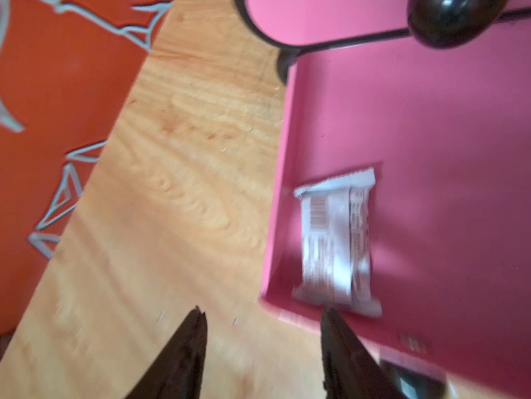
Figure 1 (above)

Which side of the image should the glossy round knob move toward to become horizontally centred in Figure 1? Left.
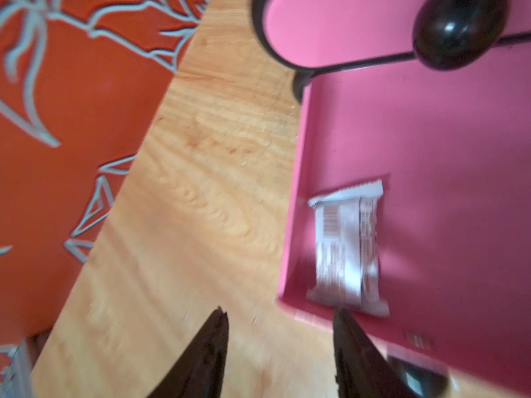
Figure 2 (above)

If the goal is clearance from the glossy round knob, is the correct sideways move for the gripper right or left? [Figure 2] Left.
